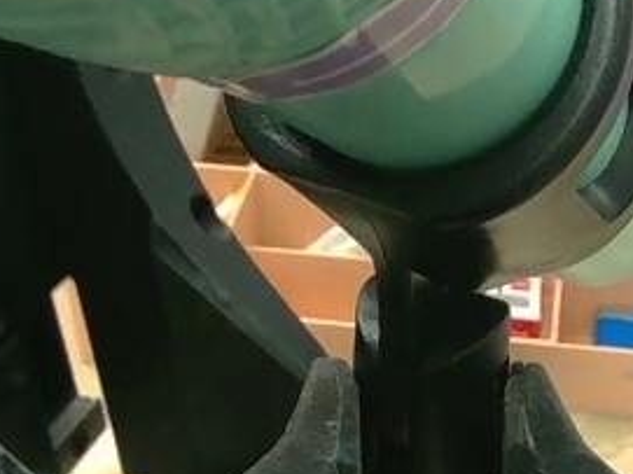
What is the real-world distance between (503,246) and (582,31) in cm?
2.5

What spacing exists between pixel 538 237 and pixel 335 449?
3.3 cm

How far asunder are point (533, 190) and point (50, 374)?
0.122 metres

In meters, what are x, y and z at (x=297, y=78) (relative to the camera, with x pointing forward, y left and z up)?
(0.088, 0.001, 0.013)

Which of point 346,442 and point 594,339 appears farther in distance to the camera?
point 594,339

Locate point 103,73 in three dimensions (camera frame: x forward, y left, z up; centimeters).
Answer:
(17.7, 3.5, 2.7)

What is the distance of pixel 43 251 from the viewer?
0.185 metres

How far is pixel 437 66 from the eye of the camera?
0.296 ft

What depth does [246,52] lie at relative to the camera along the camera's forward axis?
8.3 centimetres

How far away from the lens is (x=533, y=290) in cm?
51.6

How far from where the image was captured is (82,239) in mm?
184

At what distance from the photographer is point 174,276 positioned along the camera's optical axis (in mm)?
179

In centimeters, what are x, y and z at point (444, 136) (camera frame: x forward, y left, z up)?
(9.9, -1.3, 1.0)

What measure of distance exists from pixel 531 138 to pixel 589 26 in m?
0.014

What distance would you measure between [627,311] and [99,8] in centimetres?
49.1

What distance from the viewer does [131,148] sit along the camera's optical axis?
177mm

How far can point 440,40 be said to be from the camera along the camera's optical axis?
3.46 inches

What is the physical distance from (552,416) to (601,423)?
40.0 cm

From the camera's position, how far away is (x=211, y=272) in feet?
0.592
